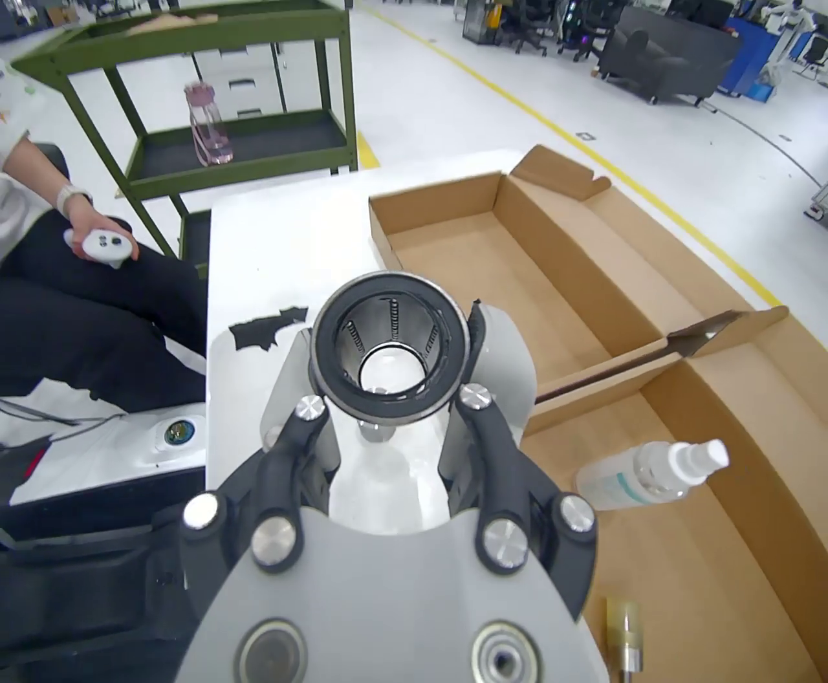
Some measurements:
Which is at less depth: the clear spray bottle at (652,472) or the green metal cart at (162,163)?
the clear spray bottle
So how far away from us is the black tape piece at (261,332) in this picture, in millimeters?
approx. 266mm
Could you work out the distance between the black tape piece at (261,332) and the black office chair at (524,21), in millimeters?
approx. 4780mm
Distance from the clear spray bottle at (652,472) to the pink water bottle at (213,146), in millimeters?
approx. 1246mm
